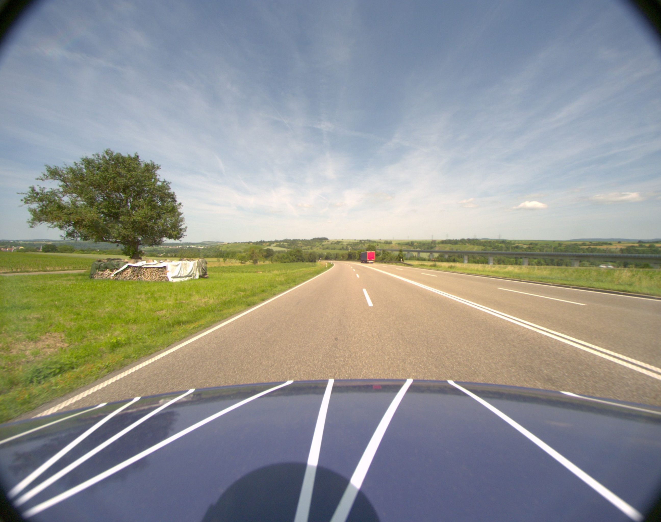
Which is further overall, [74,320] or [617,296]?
[617,296]

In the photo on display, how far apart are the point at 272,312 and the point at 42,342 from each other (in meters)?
5.22

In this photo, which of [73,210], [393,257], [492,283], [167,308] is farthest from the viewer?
[393,257]

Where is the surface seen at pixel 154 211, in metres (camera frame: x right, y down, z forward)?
(-17.10, -5.02, 22.35)

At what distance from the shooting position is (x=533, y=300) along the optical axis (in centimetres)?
855

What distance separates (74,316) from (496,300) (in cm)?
1404

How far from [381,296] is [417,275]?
1235 cm

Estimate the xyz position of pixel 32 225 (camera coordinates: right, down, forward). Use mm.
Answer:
(-26276, -3331, 20372)

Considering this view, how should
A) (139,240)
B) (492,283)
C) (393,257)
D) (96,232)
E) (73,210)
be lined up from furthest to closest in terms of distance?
(393,257) > (139,240) > (96,232) > (73,210) > (492,283)

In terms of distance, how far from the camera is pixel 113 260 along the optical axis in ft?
67.1

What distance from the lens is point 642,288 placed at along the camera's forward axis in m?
10.2

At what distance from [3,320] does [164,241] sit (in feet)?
57.9

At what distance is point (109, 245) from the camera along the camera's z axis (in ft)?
62.5

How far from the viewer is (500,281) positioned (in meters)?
15.4

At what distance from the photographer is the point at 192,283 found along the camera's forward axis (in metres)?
17.1

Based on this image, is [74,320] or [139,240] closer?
[74,320]

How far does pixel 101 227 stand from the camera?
1884cm

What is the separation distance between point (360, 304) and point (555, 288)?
35.3 feet

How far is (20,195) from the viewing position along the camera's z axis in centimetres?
1680

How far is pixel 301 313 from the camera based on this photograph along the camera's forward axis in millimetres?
7304

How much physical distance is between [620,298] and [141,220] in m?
30.1

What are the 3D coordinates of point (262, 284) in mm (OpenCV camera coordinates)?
(-5007, 1503, 16636)

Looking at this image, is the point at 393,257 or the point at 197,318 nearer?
the point at 197,318
